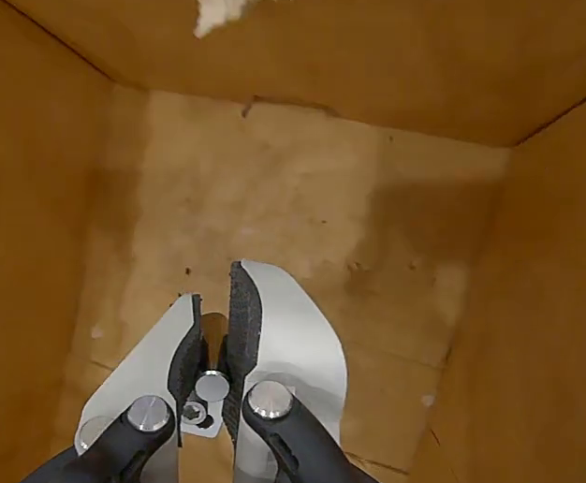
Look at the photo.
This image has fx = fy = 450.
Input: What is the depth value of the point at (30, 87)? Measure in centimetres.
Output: 20.3
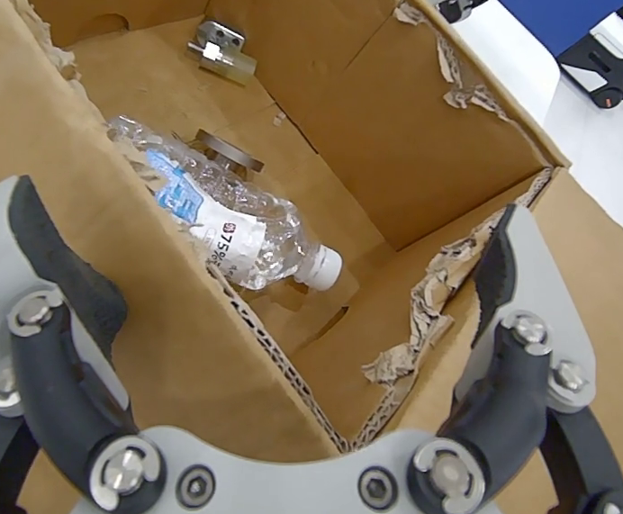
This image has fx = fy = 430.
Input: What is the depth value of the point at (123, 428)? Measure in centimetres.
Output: 7.1
